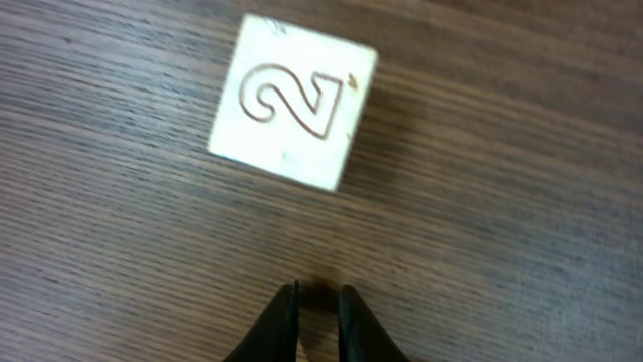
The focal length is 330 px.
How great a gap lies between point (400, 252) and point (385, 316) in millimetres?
20

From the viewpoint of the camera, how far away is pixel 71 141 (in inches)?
4.01

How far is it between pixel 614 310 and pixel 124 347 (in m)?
0.15

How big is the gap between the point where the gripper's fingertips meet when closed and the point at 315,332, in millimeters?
14

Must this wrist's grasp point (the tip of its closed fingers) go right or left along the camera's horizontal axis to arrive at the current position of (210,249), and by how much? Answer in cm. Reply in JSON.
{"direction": "left", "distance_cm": 3.3}

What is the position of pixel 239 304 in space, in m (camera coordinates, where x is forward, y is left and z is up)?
(0.102, 0.025, -0.039)

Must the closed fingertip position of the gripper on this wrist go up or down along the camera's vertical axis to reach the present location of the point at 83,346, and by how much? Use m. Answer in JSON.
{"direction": "down", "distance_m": 0.020}

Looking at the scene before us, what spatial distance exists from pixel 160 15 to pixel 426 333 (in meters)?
0.12

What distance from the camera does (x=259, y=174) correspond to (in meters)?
0.10

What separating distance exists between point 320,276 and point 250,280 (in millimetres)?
22

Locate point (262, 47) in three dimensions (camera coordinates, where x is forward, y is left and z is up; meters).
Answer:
(0.067, 0.011, 0.027)

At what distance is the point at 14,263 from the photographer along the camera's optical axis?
0.347ft

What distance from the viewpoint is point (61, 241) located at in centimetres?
10.4

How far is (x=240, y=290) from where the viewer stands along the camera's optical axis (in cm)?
10.1

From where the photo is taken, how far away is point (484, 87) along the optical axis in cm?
9.3

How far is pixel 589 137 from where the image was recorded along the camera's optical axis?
9.2cm

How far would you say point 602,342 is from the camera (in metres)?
0.10

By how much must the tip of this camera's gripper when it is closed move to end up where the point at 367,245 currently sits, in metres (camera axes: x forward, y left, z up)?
(0.003, -0.015, 0.015)

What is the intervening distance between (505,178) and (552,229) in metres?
0.02

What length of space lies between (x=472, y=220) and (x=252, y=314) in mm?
73

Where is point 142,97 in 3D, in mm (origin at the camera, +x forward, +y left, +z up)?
(99, 54, 26)

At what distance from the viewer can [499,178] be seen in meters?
0.09
